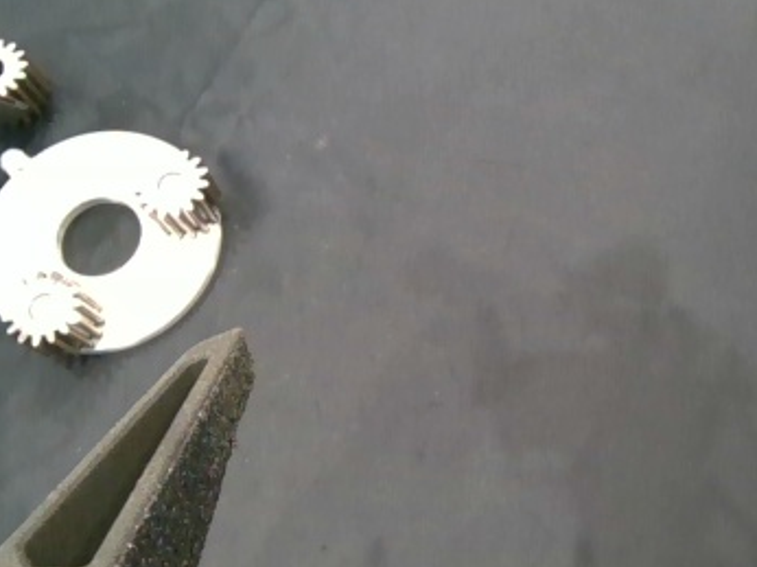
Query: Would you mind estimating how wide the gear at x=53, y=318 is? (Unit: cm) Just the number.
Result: 3.9
